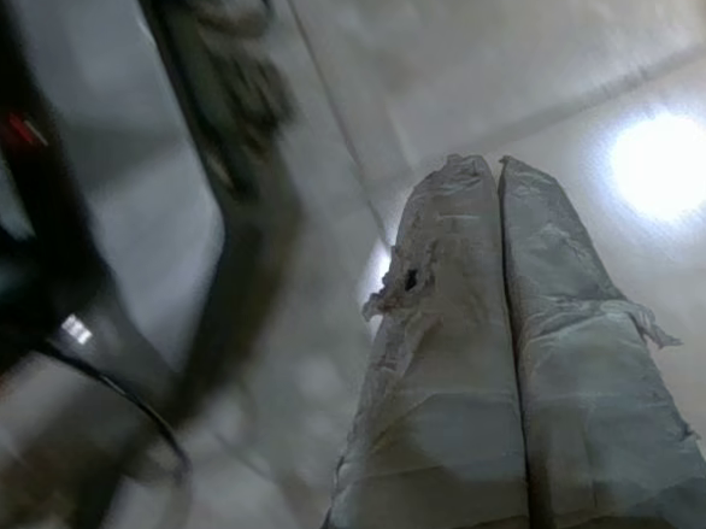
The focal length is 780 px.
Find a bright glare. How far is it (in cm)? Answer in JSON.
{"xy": [668, 147], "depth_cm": 66.7}
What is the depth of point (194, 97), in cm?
50.9
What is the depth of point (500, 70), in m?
0.694
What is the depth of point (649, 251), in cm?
67.4
